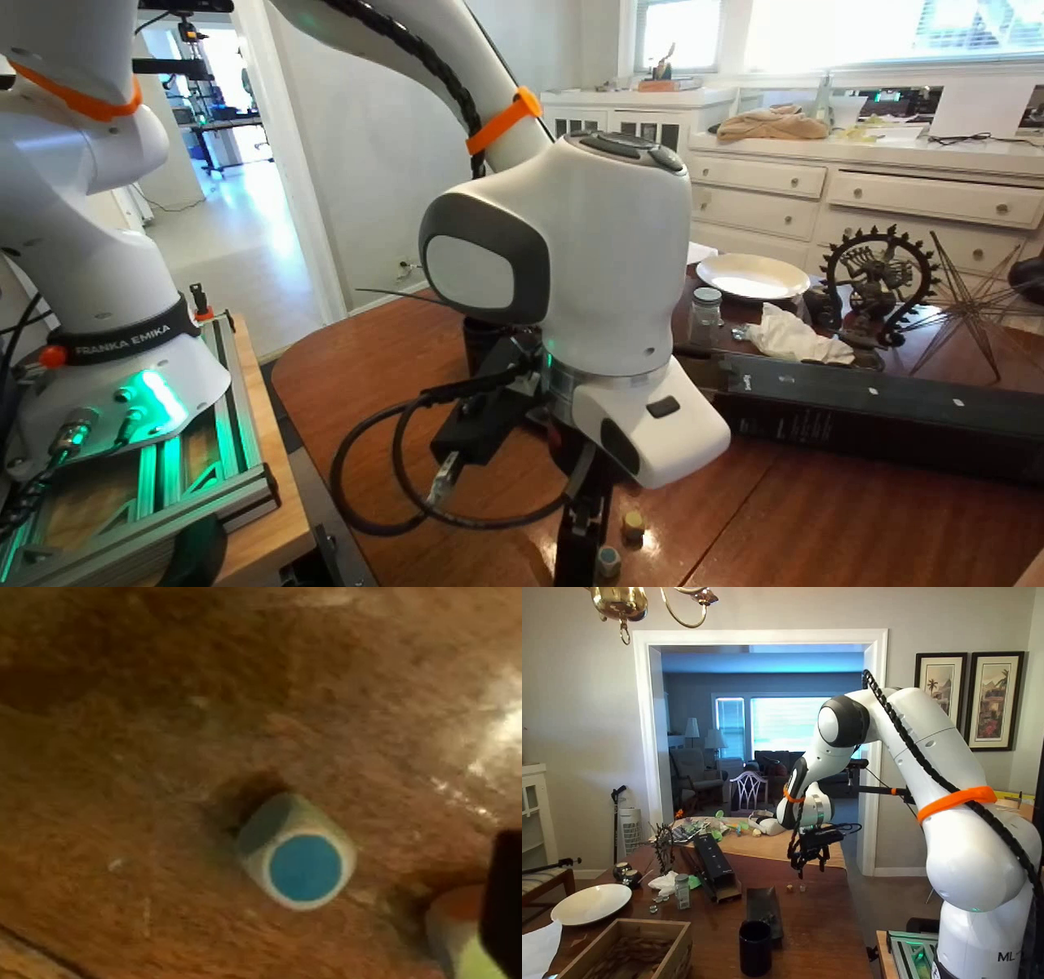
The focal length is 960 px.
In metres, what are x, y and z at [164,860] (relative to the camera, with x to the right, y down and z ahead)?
(-0.023, 0.018, 0.231)

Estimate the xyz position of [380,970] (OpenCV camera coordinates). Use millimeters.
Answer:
(28, 46, 249)

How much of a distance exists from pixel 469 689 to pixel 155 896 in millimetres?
86

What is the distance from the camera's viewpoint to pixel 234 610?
0.215m

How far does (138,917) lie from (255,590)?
0.271 feet

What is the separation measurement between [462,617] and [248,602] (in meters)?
0.047

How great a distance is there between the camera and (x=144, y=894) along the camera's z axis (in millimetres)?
232

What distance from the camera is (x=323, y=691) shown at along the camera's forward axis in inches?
8.81

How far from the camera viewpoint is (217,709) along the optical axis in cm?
22.1

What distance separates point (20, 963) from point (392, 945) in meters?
0.091

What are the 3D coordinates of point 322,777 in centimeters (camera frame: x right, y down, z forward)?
(1.3, -0.1, 23.0)

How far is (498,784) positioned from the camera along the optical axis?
23.8 centimetres

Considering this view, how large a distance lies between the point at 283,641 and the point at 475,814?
0.203 feet

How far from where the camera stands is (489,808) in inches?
9.45

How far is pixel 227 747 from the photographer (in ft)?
0.735

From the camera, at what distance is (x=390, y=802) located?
9.26 inches

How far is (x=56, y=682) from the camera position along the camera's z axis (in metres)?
0.212

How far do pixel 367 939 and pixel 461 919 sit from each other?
0.024 meters
